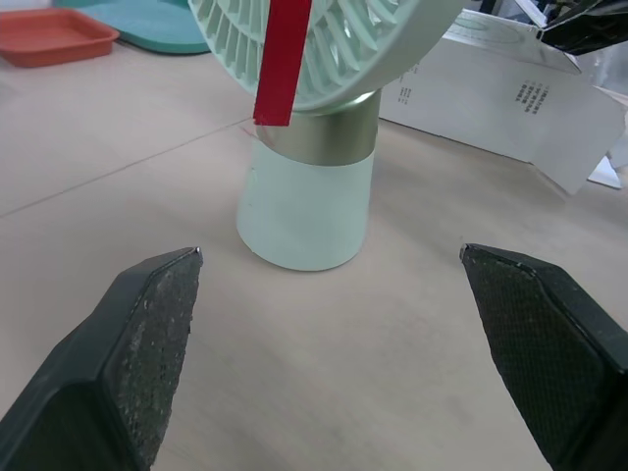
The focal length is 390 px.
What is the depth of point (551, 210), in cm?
30.0
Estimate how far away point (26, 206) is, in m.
0.221
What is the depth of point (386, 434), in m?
0.154
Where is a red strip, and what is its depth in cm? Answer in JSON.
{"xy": [280, 59], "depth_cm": 11.2}
